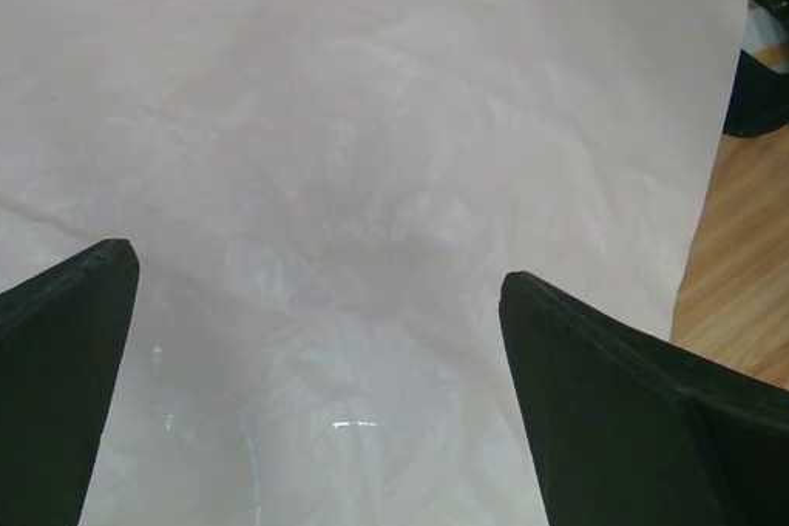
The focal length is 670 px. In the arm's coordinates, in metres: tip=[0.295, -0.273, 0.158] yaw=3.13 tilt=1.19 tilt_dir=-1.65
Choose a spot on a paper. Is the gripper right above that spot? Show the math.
Paper: pixel (304, 51)
Going straight down, the gripper lands at: (255, 341)
Gap right in the image ≈ 0.017 m
Gap up in the image ≈ 0.137 m
Image right, in the arm's axes = (cos(yaw), sin(yaw)) = (cos(3.13), sin(3.13)) = (-1.000, 0.012)
Image up, in the arm's axes = (-sin(yaw), cos(yaw)) = (-0.012, -1.000)
Move = gap right · image right + gap up · image up = 0.017 · (-1.000, 0.012) + 0.137 · (-0.012, -1.000) = (-0.019, -0.137) m
Target = tip + move = (0.295, -0.273) + (-0.019, -0.137) = (0.276, -0.410) m
Length of the move = √((-0.019)² + (-0.137)²) = 0.138 m
Lined up (within 0.02 m)? 0.138 ≥ 0.02, so no
